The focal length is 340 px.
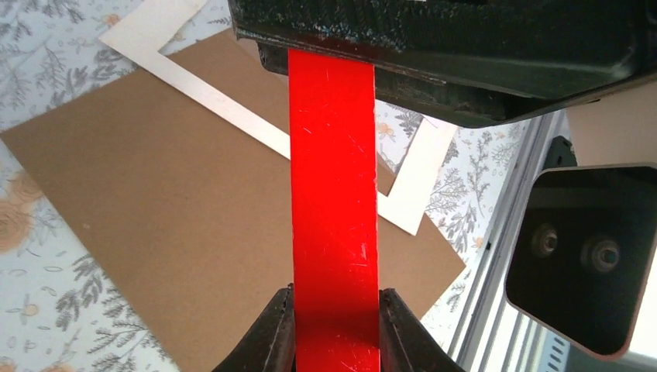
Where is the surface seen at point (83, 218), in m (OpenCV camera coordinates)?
(-0.225, 0.031, 0.303)

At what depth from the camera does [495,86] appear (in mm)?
73

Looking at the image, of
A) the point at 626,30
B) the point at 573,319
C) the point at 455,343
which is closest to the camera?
the point at 626,30

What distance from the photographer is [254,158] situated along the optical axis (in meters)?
0.37

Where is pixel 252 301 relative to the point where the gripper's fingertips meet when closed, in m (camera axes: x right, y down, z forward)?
(-0.078, 0.081, 0.236)

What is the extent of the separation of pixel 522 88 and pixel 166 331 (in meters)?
0.34

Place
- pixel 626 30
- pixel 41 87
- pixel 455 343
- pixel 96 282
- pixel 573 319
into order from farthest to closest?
1. pixel 455 343
2. pixel 41 87
3. pixel 96 282
4. pixel 573 319
5. pixel 626 30

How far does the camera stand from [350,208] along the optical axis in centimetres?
8.3

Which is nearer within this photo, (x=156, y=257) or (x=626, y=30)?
(x=626, y=30)

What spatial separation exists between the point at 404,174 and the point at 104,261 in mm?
331

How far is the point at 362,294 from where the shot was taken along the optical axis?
82 mm

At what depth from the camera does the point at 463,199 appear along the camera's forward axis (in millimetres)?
444

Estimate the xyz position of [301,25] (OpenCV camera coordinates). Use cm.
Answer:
(-0.6, -3.6, 7.5)

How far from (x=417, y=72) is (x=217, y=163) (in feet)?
1.01

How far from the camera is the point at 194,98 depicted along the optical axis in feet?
1.18

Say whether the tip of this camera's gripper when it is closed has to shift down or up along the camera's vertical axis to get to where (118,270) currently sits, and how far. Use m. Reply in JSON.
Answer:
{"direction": "down", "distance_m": 0.043}

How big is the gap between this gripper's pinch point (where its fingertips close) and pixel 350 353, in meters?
0.01

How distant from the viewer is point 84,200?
307 mm

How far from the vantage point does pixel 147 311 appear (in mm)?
302

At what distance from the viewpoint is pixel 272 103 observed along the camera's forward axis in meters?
0.39

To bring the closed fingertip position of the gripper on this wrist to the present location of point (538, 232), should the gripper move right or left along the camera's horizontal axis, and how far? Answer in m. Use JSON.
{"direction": "right", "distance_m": 0.062}

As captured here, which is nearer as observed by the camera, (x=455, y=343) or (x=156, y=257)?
(x=156, y=257)

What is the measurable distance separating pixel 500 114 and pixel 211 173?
304mm

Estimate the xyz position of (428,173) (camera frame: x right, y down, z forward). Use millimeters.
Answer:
(127, -15, 434)

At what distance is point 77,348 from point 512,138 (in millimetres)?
575

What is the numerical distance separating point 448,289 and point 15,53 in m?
0.52

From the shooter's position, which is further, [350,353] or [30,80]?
[30,80]
